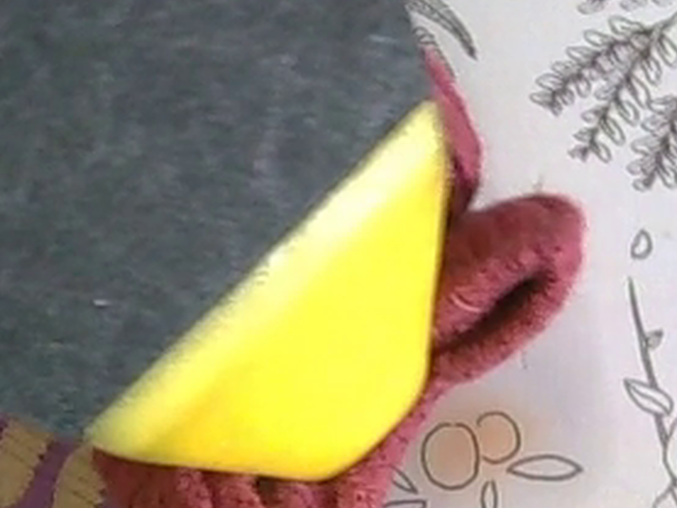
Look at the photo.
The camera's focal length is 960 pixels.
What's the camera's distance to the surface at 441,191 (inches)?
~3.0 in
Checking: how far is the surface at 485,59 from the surface at 477,221 (inches)?
~2.6 in
Please estimate how far the surface at 448,343 lies from the surface at 463,69. Give it in inches.
~2.7 in
Report the depth value at the surface at 477,221. Give it in inches.
~3.7 in
